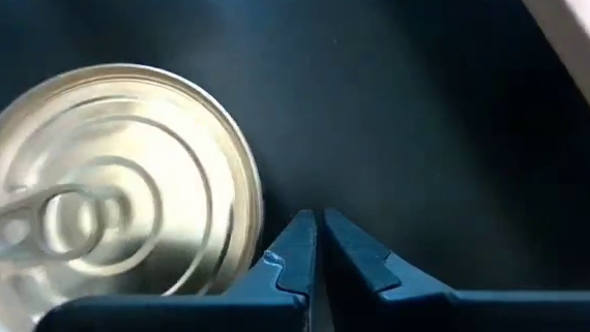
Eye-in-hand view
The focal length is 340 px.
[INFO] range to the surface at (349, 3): 0.152 m
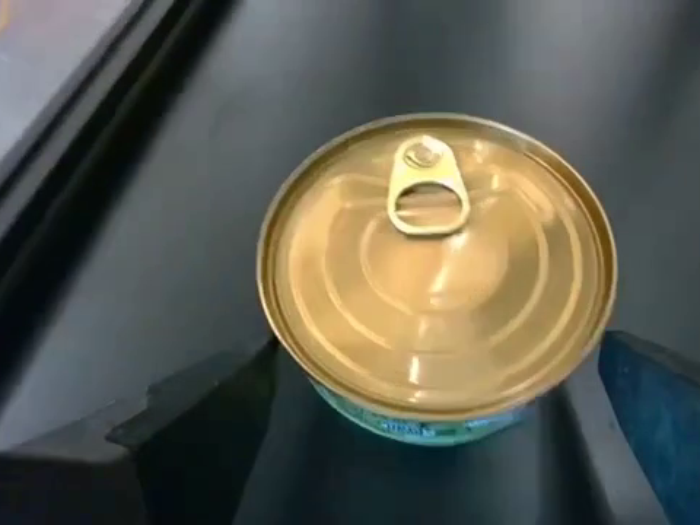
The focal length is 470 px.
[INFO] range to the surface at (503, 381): 0.082 m
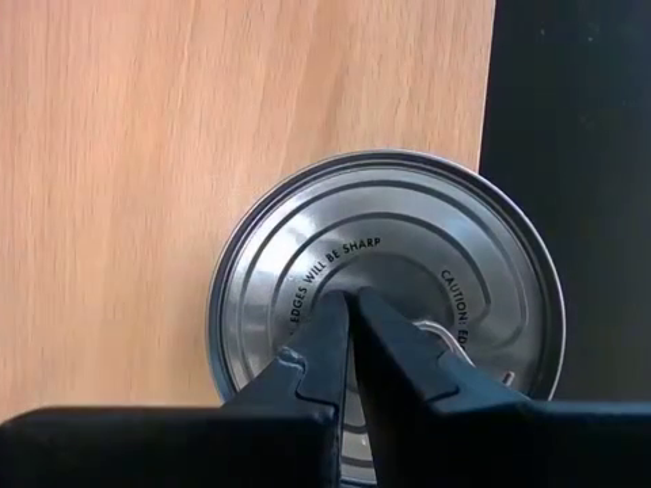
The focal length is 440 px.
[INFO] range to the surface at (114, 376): 0.175 m
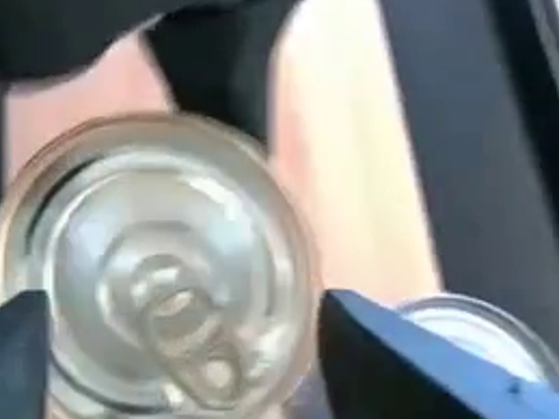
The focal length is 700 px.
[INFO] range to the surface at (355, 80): 0.391 m
